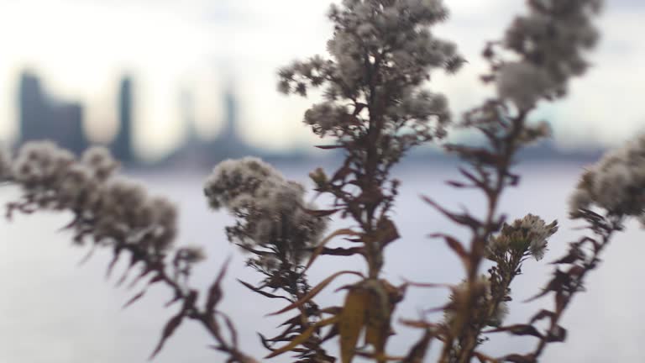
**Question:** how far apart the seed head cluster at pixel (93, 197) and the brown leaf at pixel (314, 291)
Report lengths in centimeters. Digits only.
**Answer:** 12.8

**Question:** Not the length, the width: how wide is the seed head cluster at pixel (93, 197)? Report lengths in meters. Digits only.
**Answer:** 0.036

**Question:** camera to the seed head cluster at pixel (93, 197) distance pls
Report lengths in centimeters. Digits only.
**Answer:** 38.8

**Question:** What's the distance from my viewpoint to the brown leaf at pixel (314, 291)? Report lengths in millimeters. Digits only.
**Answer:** 468

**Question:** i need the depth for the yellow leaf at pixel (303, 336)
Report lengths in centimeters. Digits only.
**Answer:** 44.8

